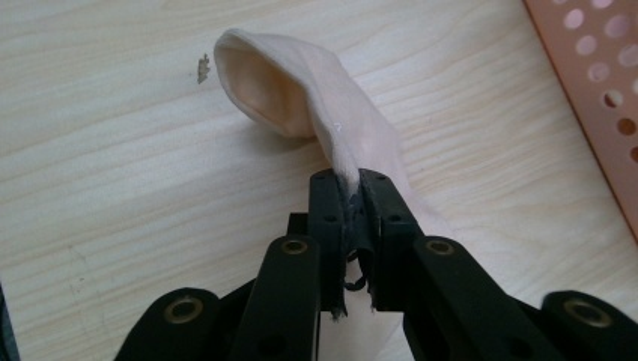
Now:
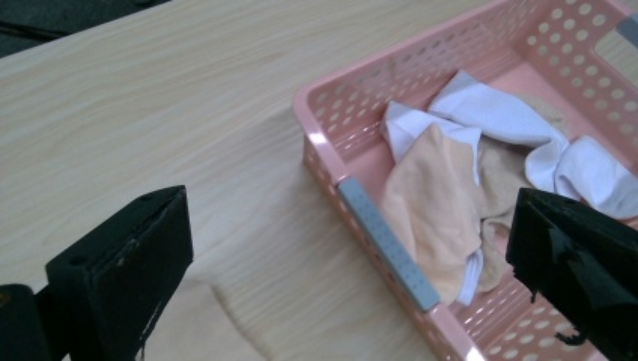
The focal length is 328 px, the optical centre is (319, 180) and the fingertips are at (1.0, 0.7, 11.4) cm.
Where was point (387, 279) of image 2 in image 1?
[606, 162]
